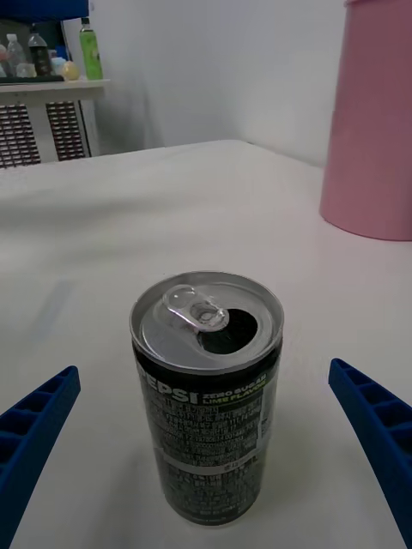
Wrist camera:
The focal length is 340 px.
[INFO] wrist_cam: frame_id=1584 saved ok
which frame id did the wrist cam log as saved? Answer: The log shows frame id 1584.
How much greater is the camera distance to the spot at 136,202 than to the spot at 99,497? Use centimetres. Roughly is fine. Reply in plain English. Answer: The difference in camera distance, the spot at 136,202 minus the spot at 99,497, is 34 cm.
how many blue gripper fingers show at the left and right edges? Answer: Two, one on each side.
Can you tell how far the spot at 283,240 is from the camera? Use centimetres. Roughly is fine. Reply in plain English. Answer: Measured from the camera, the spot at 283,240 is 38 cm away.
How far does the camera sit from the can at 207,390? Use centimetres. Roughly is fine. Reply in plain English. Answer: The range from the camera to the can at 207,390 is 10 cm.
Along the viewing direction, how far away is the spot at 93,126? Use centimetres. Roughly is fine. Reply in plain English. Answer: The z-distance from the camera to the spot at 93,126 is 218 cm.
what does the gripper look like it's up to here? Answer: It looks like it's lining up to grasp the drink on the white table, though it hasn't closed on it yet.
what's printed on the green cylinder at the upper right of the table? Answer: The cylinder at the upper right is pink, not green, and no print is visible on it.
